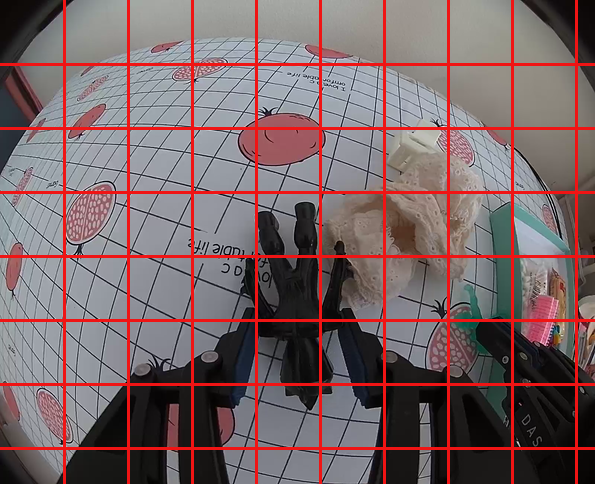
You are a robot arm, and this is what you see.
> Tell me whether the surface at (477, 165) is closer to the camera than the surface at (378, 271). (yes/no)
No.
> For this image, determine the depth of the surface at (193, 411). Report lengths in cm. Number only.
5.1
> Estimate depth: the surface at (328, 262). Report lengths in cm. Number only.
14.0
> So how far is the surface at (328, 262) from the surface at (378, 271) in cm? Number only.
3.6
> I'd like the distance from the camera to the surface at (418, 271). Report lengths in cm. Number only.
14.4
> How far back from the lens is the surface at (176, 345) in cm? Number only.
11.9
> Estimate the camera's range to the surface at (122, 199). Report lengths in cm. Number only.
14.4
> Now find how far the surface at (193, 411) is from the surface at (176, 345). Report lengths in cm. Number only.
8.2
